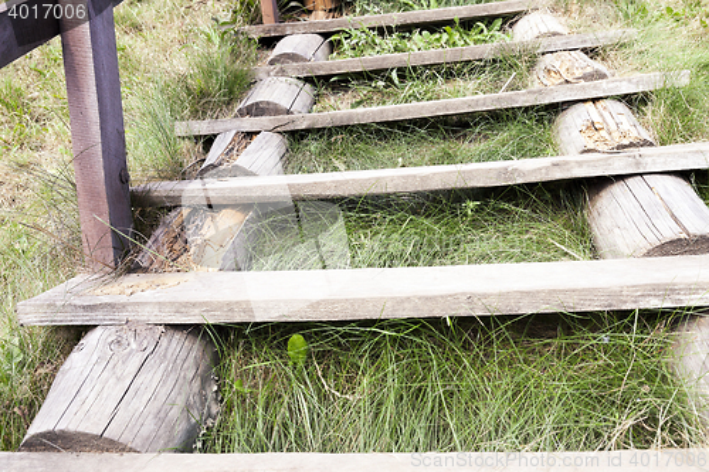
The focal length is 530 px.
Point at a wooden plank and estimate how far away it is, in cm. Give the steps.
Position in the image: (438, 105)
Edges: (179, 135), (685, 80)
Apparent size = √((685 − 179)² + (135 − 80)²) = 509 px
True size ≈ 118.0 cm
Distance from the camera = focal length × true size ÷ apparent size = 530 × 118.0 ÷ 509 = 122.9 cm
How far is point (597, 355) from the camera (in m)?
0.792
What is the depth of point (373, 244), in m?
1.004
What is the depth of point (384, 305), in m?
0.792
